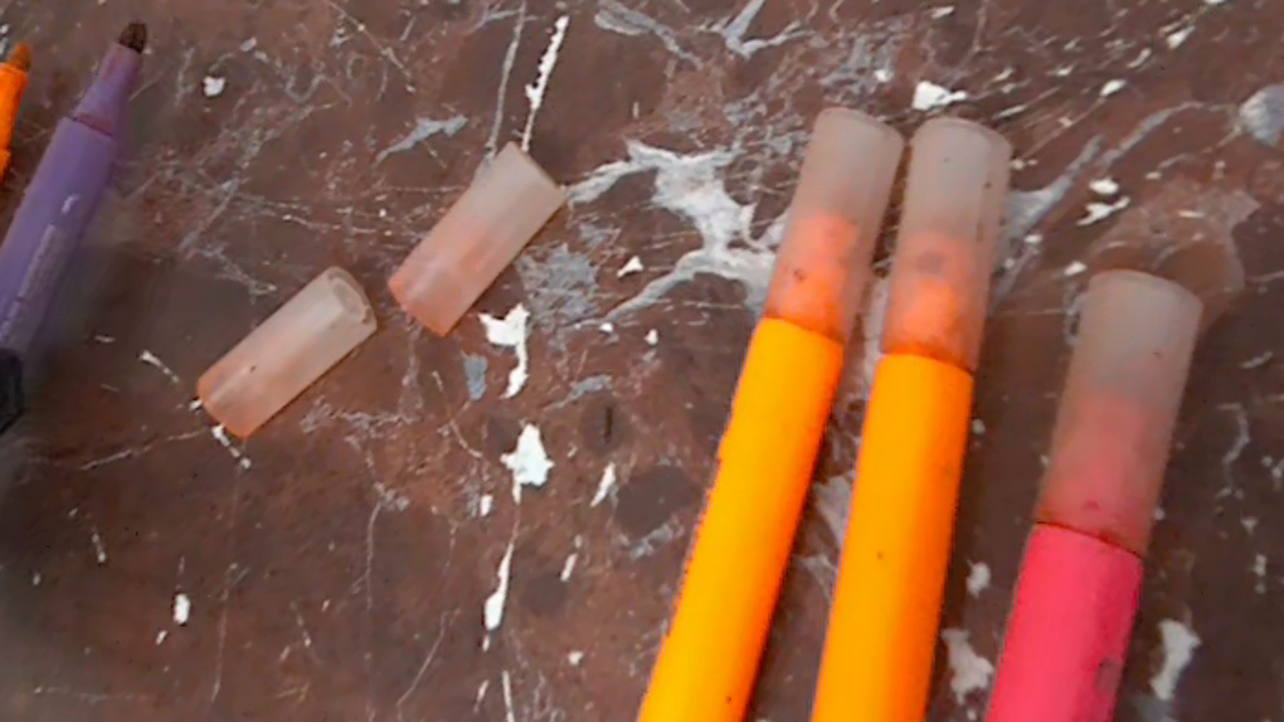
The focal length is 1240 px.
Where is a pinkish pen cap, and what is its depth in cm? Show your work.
Location: (509, 197)
Opposite edges: (407, 312), (538, 168)
Span in the image = sqrt((538 - 407)^2 + (312 - 168)^2) = 195 px
Real span ≈ 3.6 cm
Distance = focal length * real span / span in the image = 1240 * 3.6 / 195 = 22.9 cm
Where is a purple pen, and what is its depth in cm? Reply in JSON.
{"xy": [56, 212], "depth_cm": 28.9}
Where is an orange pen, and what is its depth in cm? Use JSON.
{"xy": [950, 226], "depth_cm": 19.5}
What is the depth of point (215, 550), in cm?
25.5
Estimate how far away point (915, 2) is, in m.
0.223
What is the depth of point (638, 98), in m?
0.243
